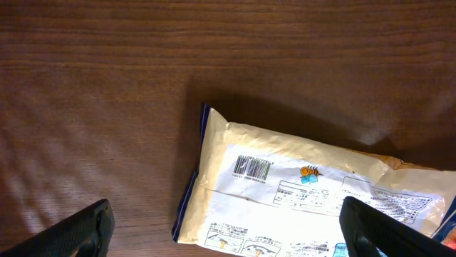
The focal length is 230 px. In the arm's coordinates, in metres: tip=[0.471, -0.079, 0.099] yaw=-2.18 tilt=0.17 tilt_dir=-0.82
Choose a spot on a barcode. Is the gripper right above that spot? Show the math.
Barcode: at (252, 167)
Going straight down, the gripper lands at: (224, 146)
Offset right in the image ≈ 0.021 m
Offset up in the image ≈ -0.016 m
Image right, in the arm's axes = (cos(yaw), sin(yaw)) = (cos(-2.18), sin(-2.18)) = (-0.572, -0.820)
Image up, in the arm's axes = (-sin(yaw), cos(yaw)) = (0.820, -0.572)
Move = offset right × image right + offset up × image up = 0.021 × (-0.572, -0.820) + (-0.016) × (0.820, -0.572) = (-0.025, -0.008) m
Goal = tip + move = (0.471, -0.079) + (-0.025, -0.008) = (0.446, -0.087) m
Length of the move = √((-0.025)² + (-0.008)²) = 0.026 m
Lined up (within 0.02 m)? 0.026 ≥ 0.02, so no
